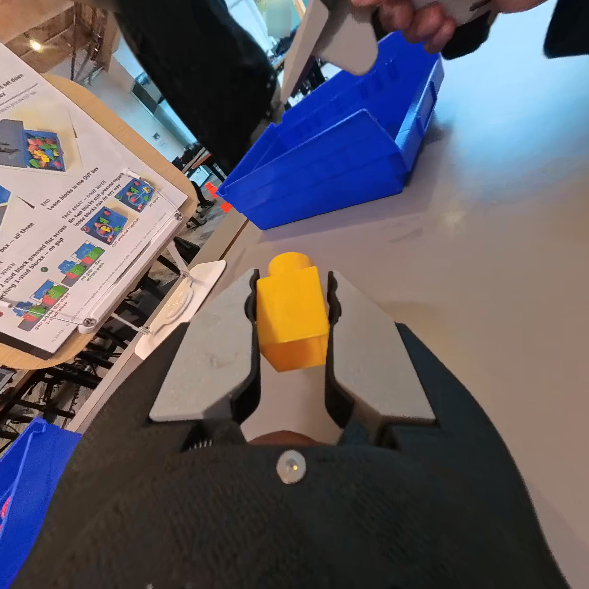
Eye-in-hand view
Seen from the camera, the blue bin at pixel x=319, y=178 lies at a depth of 306 millimeters.
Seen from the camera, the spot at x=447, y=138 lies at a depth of 293 millimeters.
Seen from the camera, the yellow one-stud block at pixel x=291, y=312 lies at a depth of 108 millimeters.
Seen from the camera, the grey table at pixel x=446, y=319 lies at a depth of 174 millimeters.
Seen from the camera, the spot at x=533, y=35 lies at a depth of 312 millimeters.
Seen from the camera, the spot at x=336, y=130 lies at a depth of 242 millimeters.
